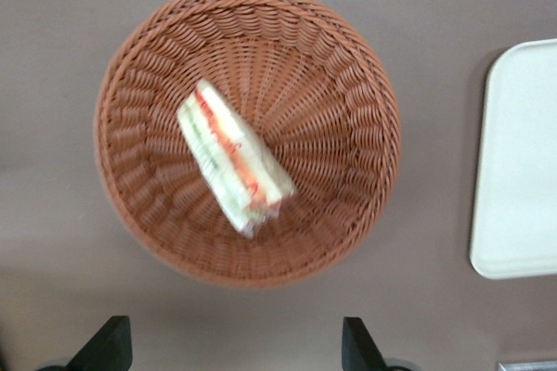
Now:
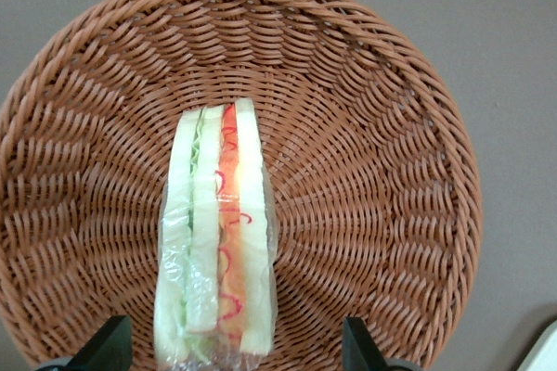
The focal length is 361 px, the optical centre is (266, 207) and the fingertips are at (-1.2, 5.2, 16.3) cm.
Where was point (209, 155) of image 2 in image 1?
[203, 126]
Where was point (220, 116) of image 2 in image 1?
[195, 99]
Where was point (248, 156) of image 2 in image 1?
[220, 112]
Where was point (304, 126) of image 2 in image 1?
[242, 68]
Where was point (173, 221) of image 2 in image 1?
[207, 169]
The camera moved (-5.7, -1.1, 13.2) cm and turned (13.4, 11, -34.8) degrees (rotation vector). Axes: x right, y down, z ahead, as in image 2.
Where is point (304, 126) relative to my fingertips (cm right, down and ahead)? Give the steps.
Same point in image 1: (242, 68)
Lens distortion: small
Without the rotation = (242, 68) rotated by (-13.4, -11, 34.8) degrees = (235, 144)
Shift in x = 235 − 304 = -69 px
Pixels from centre = 235 − 266 = -31 px
Depth = (focal length × move right − pixels from centre × move ahead) ÷ shift = (361 × (-5.7) − (-31) × 13.2) ÷ (-69) = (-2057.7 − (-409.2)) ÷ (-69) = -1648.5 ÷ (-69) = 23.9 cm
Right of the camera = (x − centre x) × depth ÷ focal length = (304 − 266) × 23.9 ÷ 361 = 2.5 cm
Down from the camera = (y − centre y) × depth ÷ focal length = (126 − 207) × 23.9 ÷ 361 = -5.4 cm
Offset = (right, down, depth) − fingertips = (2.5, -5.4, 23.9) − (-1.2, 5.2, 16.3) = (3.7, -10.6, 7.6) cm
Would closing now pinch that exact spot? no
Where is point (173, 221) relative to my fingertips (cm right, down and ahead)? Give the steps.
Same point in image 1: (207, 169)
Lens distortion: small
Without the rotation = (207, 169) rotated by (-13.4, -11, 34.8) degrees = (146, 200)
Shift in x = 146 − 173 = -27 px
Pixels from centre = 146 − 266 = -120 px
Depth = (focal length × move right − pixels from centre × move ahead) ÷ shift = (361 × (-5.7) − (-120) × 13.2) ÷ (-27) = (-2057.7 − (-1584)) ÷ (-27) = -473.7 ÷ (-27) = 17.5 cm
Right of the camera = (x − centre x) × depth ÷ focal length = (173 − 266) × 17.5 ÷ 361 = -4.5 cm
Down from the camera = (y − centre y) × depth ÷ focal length = (221 − 207) × 17.5 ÷ 361 = 0.7 cm
Offset = (right, down, depth) − fingertips = (-4.5, 0.7, 17.5) − (-1.2, 5.2, 16.3) = (-3.3, -4.5, 1.2) cm
Would closing now pinch that exact spot? no
